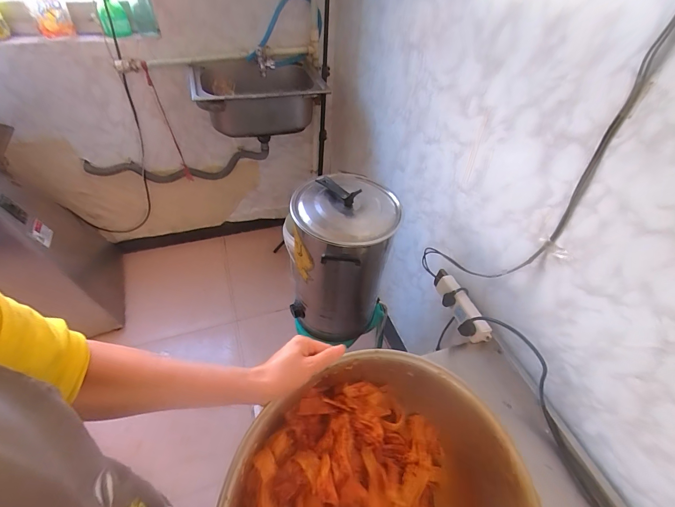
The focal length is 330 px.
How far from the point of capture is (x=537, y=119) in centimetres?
54.1

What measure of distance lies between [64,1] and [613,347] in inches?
65.84

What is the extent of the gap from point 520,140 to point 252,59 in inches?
40.35

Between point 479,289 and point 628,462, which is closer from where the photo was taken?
point 628,462

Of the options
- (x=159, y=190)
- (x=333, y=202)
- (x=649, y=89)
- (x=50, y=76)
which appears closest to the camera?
(x=649, y=89)

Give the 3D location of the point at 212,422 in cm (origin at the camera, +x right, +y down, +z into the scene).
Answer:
(-45.1, 61.2, 119.5)

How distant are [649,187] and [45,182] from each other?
5.939 feet

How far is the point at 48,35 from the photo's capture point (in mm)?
1047

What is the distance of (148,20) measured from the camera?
111.9 centimetres

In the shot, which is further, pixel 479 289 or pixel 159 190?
pixel 159 190

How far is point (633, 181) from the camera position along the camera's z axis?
437 mm

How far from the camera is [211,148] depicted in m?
1.481

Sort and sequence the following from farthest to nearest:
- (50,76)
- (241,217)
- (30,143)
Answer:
(241,217), (30,143), (50,76)

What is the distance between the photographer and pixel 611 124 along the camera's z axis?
0.444 m

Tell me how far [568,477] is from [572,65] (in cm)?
68.6

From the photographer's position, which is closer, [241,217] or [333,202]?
[333,202]

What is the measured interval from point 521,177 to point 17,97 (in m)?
1.578

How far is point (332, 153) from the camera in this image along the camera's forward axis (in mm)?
1483

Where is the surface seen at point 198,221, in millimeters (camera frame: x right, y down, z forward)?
(-721, -166, 1712)

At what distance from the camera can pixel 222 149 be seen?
4.913ft

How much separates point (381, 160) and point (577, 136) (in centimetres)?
63.5

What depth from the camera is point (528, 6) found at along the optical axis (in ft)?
1.685

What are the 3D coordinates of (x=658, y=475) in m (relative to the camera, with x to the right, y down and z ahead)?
(0.474, 0.328, 0.488)
